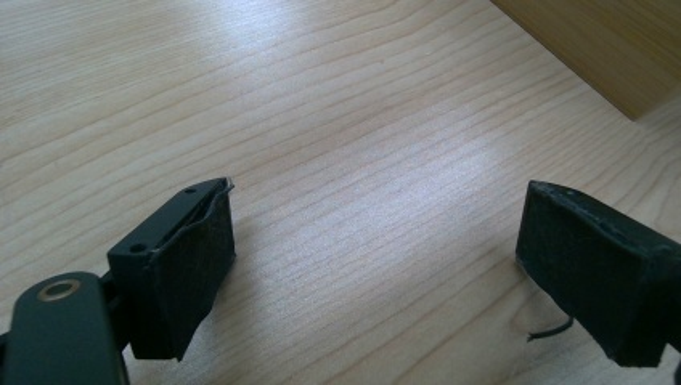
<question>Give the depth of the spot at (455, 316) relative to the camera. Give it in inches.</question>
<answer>~3.8 in</answer>
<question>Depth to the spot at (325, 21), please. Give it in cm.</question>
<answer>~14.7 cm</answer>
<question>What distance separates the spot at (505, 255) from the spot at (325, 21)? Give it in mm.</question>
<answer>~116 mm</answer>
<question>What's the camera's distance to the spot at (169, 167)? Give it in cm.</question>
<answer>~11.5 cm</answer>
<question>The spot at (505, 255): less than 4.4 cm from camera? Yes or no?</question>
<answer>No</answer>
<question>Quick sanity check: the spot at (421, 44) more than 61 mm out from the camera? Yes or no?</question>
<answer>Yes</answer>
